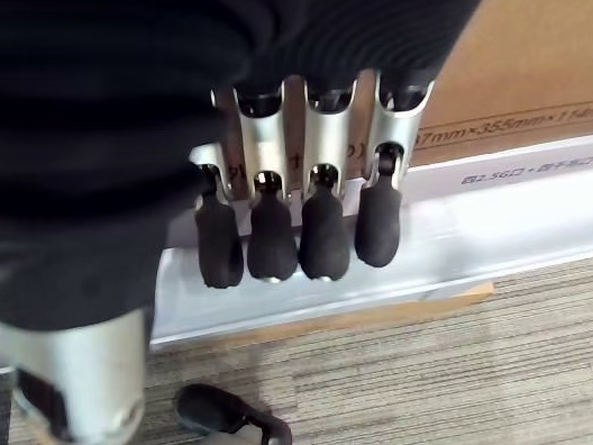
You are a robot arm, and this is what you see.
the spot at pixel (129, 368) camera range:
7 centimeters
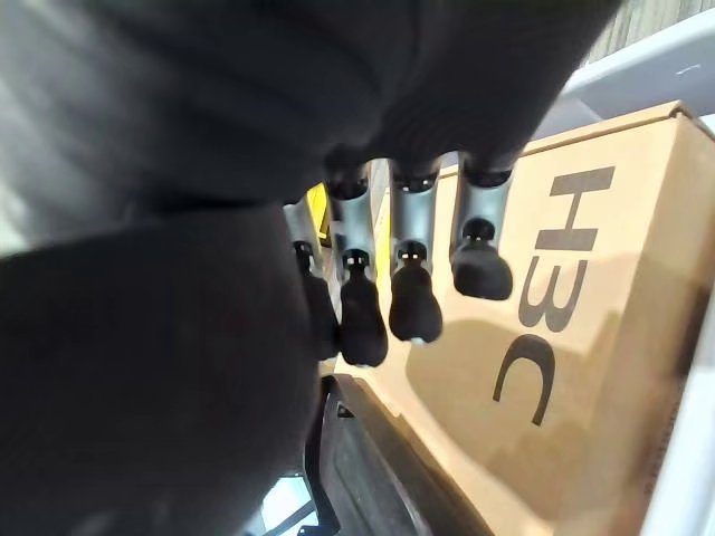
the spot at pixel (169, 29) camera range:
5 centimeters
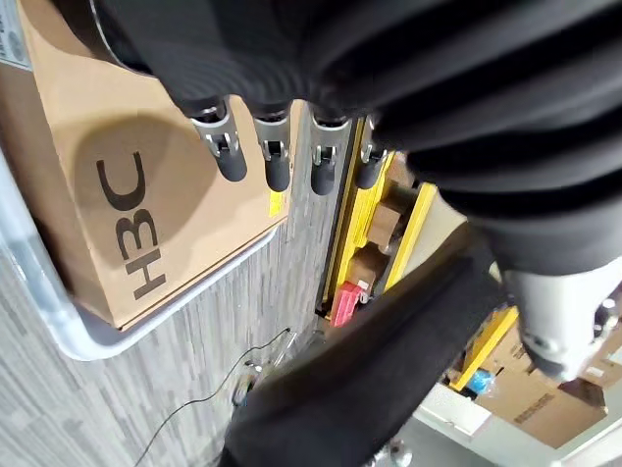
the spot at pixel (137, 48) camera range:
8 centimeters
